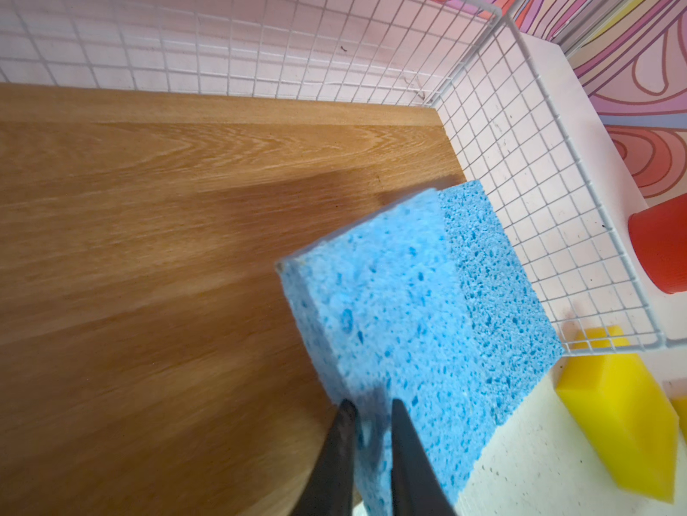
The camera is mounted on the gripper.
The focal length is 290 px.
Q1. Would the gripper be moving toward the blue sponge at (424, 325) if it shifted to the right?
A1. Yes

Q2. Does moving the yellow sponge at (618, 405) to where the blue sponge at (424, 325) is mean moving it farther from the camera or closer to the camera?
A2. closer

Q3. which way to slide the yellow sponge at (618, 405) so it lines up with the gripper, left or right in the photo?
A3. left

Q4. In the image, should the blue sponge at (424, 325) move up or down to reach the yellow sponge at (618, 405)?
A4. down

